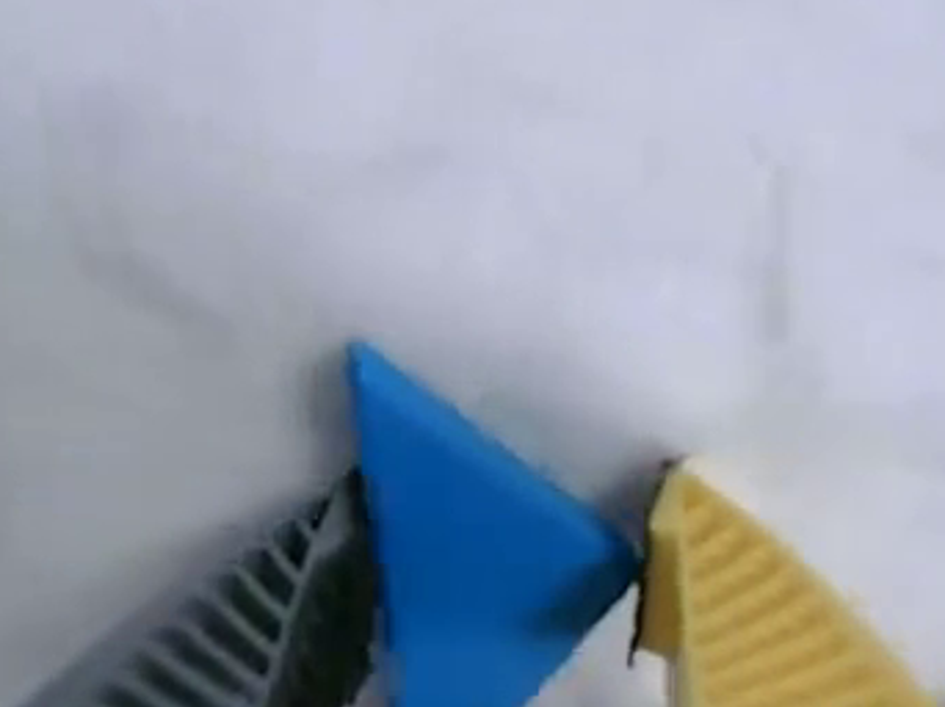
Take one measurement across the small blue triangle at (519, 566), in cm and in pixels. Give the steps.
Actual size ≈ 2.3 cm
Endpoints: (383, 582), (636, 554)
Size in the image = √((636 - 383)² + (582 - 554)²) = 255 px
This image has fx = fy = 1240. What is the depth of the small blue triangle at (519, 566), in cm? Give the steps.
Distance from the camera = focal length · actual size / size in the image = 1240 · 2.3 / 255 = 11.2 cm
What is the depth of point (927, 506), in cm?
12.3
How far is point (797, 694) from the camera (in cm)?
9.5
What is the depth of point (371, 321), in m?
0.115
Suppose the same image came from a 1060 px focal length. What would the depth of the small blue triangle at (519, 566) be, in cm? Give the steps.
Distance from the camera = focal length · actual size / size in the image = 1060 · 2.3 / 255 = 9.6 cm
